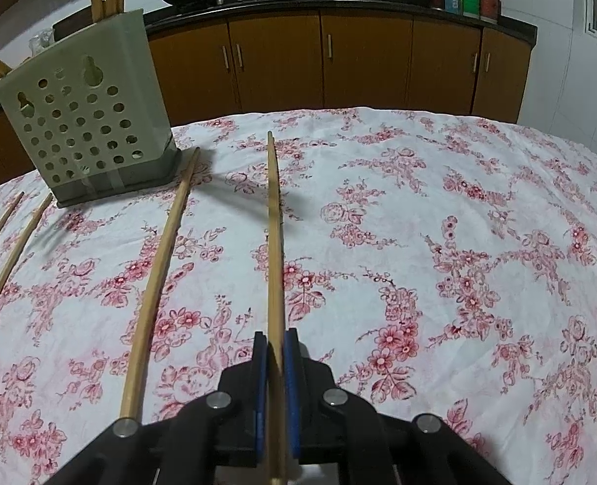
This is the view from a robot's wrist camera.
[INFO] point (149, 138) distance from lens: 20 centimeters
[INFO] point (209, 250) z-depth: 17 centimeters
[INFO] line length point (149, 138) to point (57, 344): 16 centimeters
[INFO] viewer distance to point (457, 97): 125 centimeters
